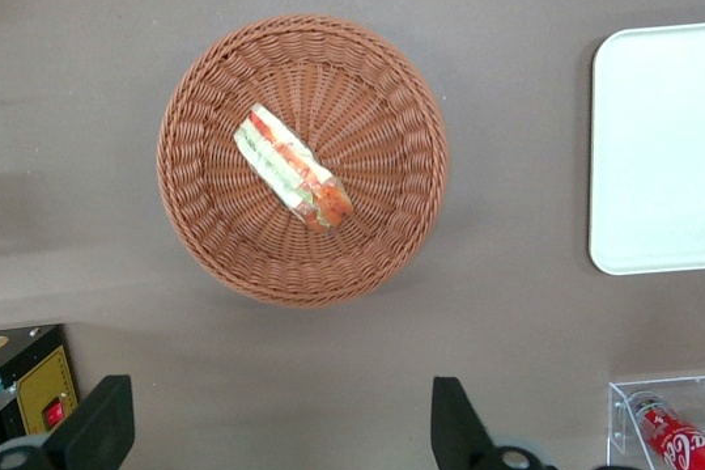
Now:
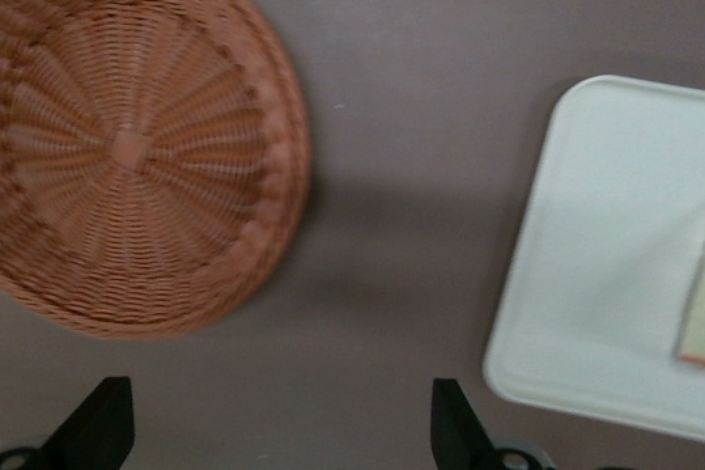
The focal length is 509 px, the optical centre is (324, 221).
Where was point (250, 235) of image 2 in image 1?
[407, 203]
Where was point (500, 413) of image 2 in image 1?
[609, 290]
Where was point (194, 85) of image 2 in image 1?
[341, 108]
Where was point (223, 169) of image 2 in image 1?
[373, 162]
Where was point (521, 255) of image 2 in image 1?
[595, 169]
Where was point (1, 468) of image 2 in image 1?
on the gripper
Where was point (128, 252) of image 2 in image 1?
[313, 242]
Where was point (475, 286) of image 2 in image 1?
[568, 199]
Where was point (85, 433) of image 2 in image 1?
on the gripper
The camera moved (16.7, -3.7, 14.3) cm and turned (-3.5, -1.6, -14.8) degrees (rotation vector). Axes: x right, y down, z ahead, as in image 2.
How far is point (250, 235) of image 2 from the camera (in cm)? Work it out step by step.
Same point in image 1: (407, 203)
Lens distortion: small
Corrected for the turn = (407, 203) rotated by (3.5, 1.6, 14.8) degrees = (428, 196)
Shift in x = 428 - 250 = 178 px
Pixels from centre = 428 - 324 = 104 px
Depth = (focal length * move right - pixels from centre * move ahead) / shift = (509 * 16.7 - 104 * 14.3) / 178 = (8500.3 - 1487.2) / 178 = 7013.1 / 178 = 39.4 cm
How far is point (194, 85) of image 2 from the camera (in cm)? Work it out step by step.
Same point in image 1: (341, 108)
Lens distortion: small
Corrected for the turn = (341, 108) rotated by (3.5, 1.6, 14.8) degrees = (388, 85)
Shift in x = 388 - 194 = 194 px
Pixels from centre = 388 - 324 = 64 px
Depth = (focal length * move right - pixels from centre * move ahead) / shift = (509 * 16.7 - 64 * 14.3) / 194 = (8500.3 - 915.2) / 194 = 7585.1 / 194 = 39.1 cm
